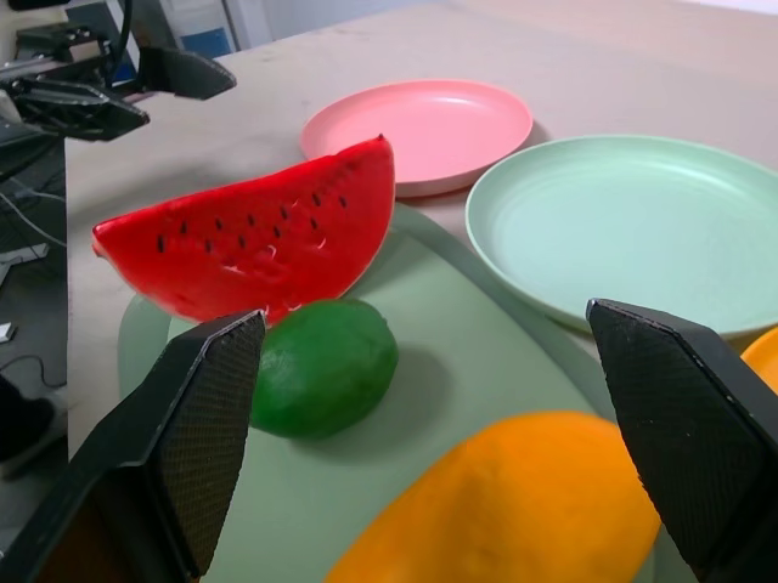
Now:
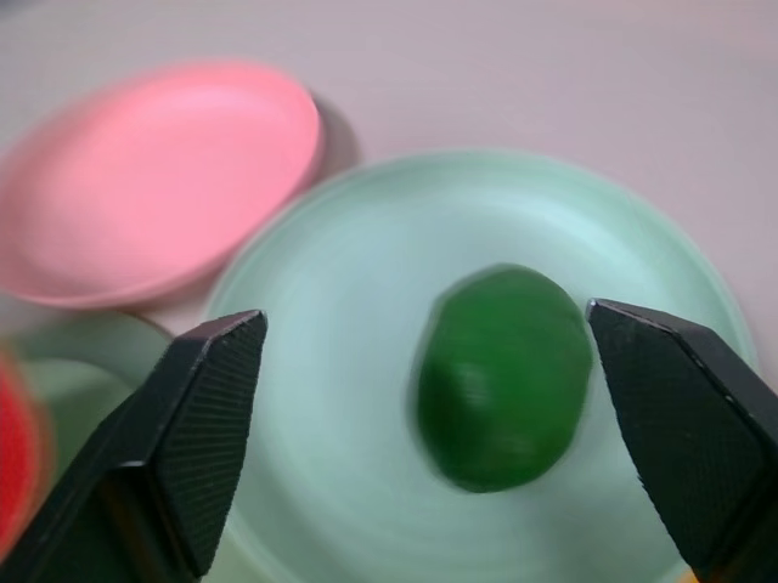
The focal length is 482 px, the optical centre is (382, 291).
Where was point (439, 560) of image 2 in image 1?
hidden
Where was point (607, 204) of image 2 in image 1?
[737, 183]
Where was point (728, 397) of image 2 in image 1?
on the gripper
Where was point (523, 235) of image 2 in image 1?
[671, 195]
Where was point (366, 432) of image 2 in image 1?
[559, 277]
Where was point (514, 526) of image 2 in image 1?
hidden
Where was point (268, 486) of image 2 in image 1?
[492, 293]
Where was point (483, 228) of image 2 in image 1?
[641, 190]
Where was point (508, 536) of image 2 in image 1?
hidden
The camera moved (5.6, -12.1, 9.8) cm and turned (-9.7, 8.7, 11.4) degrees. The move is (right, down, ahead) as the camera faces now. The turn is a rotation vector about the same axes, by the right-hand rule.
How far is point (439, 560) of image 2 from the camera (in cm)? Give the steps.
In image 1: hidden, so can't triangulate
Depth by eye ~ 14.7 cm
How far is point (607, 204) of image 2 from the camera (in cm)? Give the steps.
In image 1: (737, 183)
Lens distortion: small
Corrected for the turn = (737, 183) rotated by (9.7, -8.7, -11.4) degrees = (619, 47)
Shift in y = 47 - 204 = -157 px
Pixels from centre = 47 - 291 = -244 px
Depth = (focal length * move down - pixels from centre * move ahead) / shift = (482 * (-12.1) - (-244) * 9.8) / (-157) = (-5832.2 - (-2391.2)) / (-157) = -3441 / (-157) = 21.9 cm
